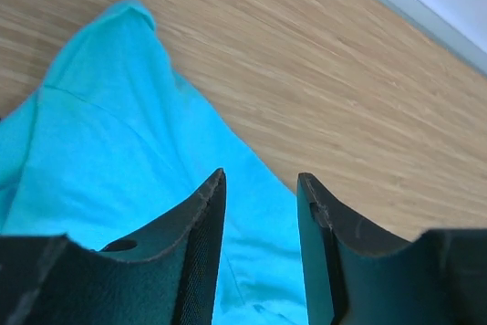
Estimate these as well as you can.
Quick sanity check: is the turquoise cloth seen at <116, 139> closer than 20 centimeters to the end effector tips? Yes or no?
Yes.
